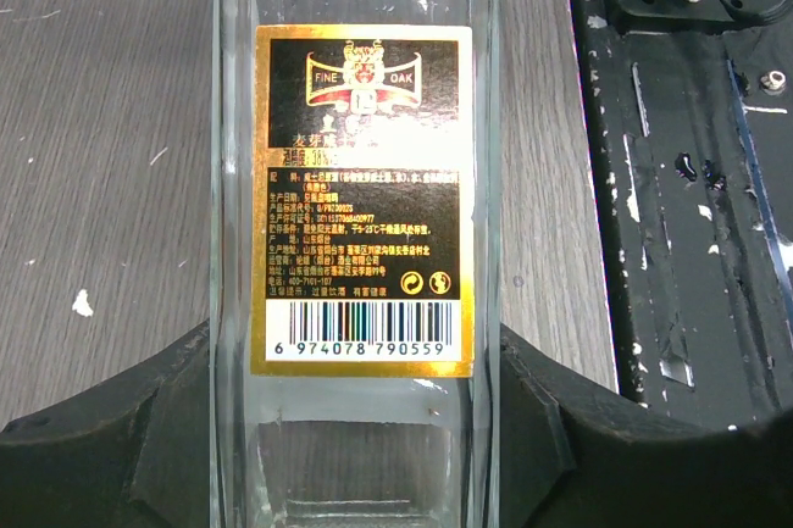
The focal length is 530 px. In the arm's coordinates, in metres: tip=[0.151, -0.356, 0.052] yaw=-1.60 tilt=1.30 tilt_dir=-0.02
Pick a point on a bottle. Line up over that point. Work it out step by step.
Bottle: at (354, 318)
Spot straight below the gripper: (354, 327)
Gap right in the picture ~ 0.000 m
Gap up in the picture ~ -0.013 m
Picture right, in the arm's axes = (cos(yaw), sin(yaw)) = (cos(-1.60), sin(-1.60)) = (-0.029, -1.000)
Picture up, in the arm's axes = (-sin(yaw), cos(yaw)) = (1.000, -0.029)
Move = gap right * picture right + gap up * picture up = 0.000 * (-0.029, -1.000) + (-0.013) * (1.000, -0.029) = (-0.013, 0.000) m
Target = tip + move = (0.151, -0.356) + (-0.013, 0.000) = (0.138, -0.356) m
Distance to move = sqrt((-0.013)**2 + 0.000**2) = 0.013 m
Lined up to begin with (within 0.02 m)? 0.013 < 0.02, so yes
